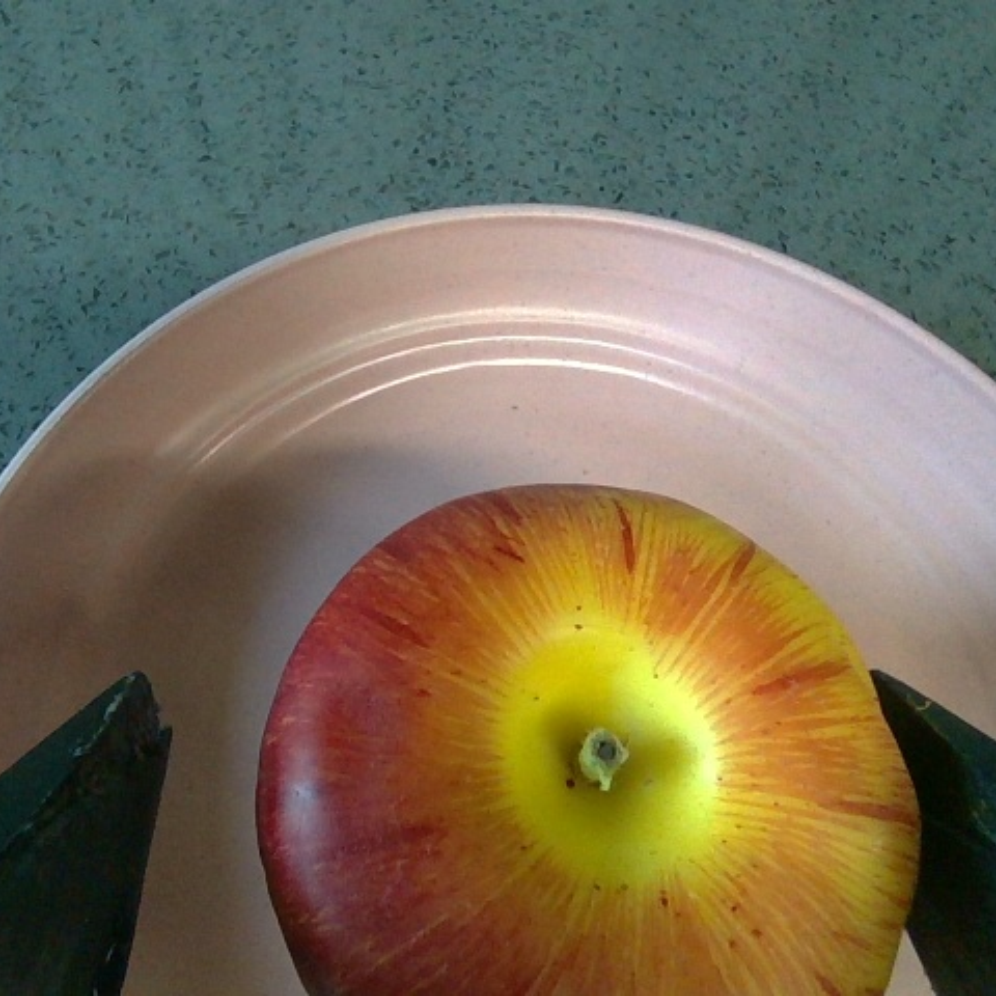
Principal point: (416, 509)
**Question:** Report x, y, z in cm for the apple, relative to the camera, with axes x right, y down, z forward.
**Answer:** (1.5, 2.2, 7.6)

